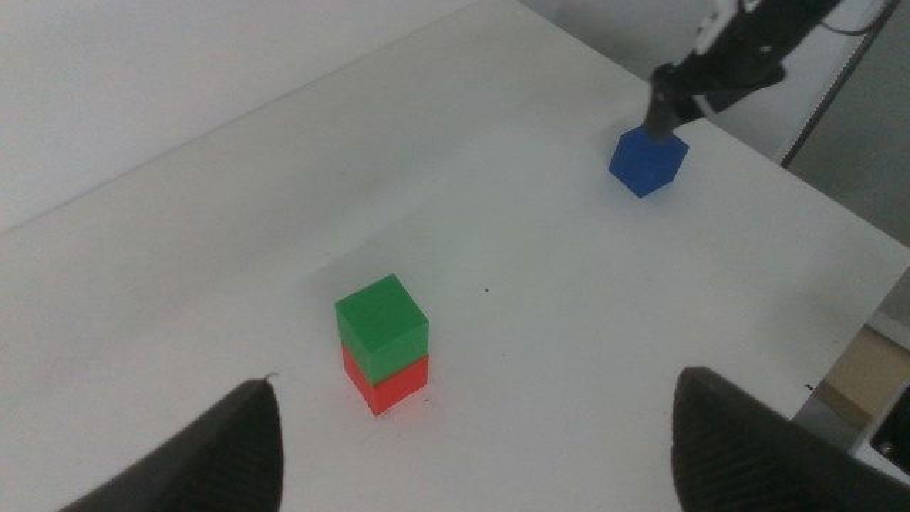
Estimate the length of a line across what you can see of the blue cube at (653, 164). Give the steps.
Actual size ≈ 6.5 cm
Edges: (617, 146), (674, 175)
Apparent size = sqrt((674 - 617)^2 + (175 - 146)^2) = 64 px
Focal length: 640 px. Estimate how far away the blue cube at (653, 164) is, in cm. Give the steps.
Depth = focal length * actual size / apparent size = 640 * 6.5 / 64 = 65.0 cm
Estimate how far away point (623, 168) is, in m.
0.67
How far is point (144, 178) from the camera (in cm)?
66.3
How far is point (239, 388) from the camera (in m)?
0.11
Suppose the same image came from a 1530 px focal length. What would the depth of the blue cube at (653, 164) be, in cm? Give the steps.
Depth = focal length * actual size / apparent size = 1530 * 6.5 / 64 = 155.4 cm
